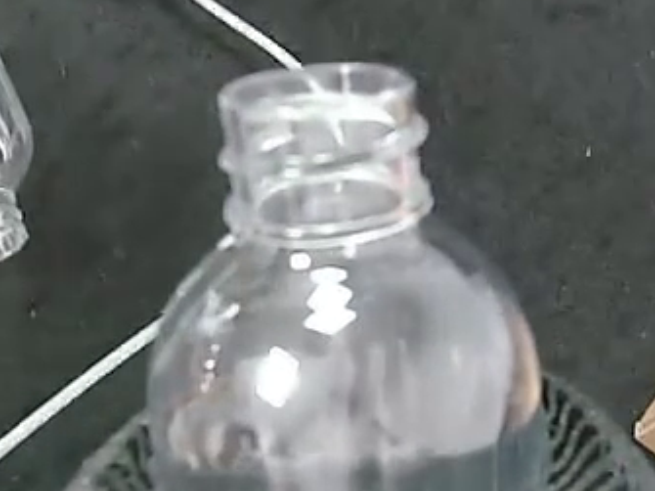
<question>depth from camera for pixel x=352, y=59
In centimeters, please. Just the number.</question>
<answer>26.7</answer>
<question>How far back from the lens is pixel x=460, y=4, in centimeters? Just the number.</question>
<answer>27.5</answer>
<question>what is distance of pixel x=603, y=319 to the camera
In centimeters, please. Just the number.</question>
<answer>23.2</answer>
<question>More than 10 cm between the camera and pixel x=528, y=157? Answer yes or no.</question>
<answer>yes</answer>
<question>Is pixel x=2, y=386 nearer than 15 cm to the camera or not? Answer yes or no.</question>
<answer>no</answer>
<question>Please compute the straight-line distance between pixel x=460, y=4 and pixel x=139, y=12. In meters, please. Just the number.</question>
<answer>0.097</answer>
